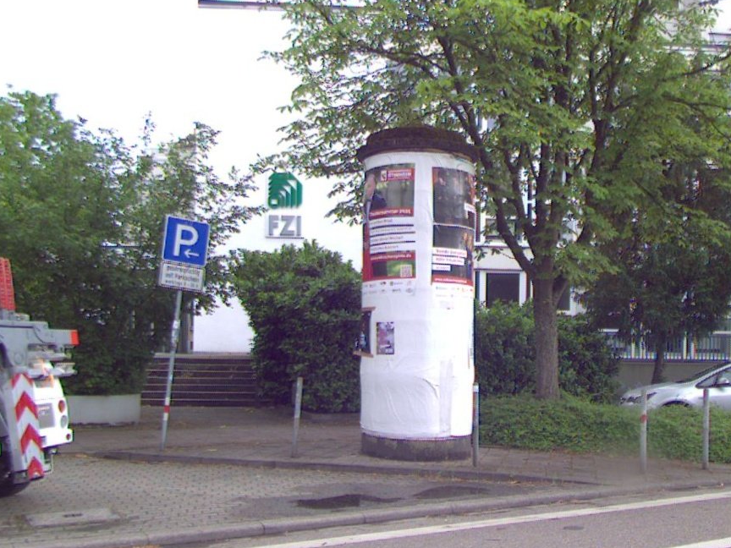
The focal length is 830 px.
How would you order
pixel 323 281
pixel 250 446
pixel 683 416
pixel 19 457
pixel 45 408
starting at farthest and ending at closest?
pixel 323 281 → pixel 683 416 → pixel 250 446 → pixel 45 408 → pixel 19 457

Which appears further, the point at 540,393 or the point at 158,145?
the point at 158,145

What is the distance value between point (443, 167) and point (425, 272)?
4.46ft

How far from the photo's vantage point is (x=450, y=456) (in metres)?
10.6

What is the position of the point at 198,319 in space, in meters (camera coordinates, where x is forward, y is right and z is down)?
(26.31, -5.19, 1.37)

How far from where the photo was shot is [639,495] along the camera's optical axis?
28.2 feet

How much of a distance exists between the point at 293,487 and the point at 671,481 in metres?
4.53

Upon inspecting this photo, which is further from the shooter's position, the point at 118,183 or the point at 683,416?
the point at 118,183

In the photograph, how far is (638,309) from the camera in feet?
61.6

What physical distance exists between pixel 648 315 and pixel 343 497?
8626 mm

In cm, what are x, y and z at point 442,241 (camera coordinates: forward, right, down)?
(1082, 100, -40)

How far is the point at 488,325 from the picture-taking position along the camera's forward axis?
1752 cm

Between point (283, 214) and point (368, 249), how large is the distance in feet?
51.8

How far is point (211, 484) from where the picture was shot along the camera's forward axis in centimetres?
893

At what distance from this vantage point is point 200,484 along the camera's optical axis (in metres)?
8.88

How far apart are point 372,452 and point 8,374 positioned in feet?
15.6

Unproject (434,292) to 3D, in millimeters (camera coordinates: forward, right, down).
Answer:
(10797, 906, 227)

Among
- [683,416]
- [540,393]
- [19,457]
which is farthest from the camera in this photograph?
[540,393]

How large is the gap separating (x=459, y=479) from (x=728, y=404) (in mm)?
6015

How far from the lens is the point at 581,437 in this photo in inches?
473

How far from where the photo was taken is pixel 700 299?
19.4m

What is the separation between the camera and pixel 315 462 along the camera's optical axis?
10.3 meters

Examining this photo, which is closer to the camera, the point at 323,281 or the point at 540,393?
the point at 540,393
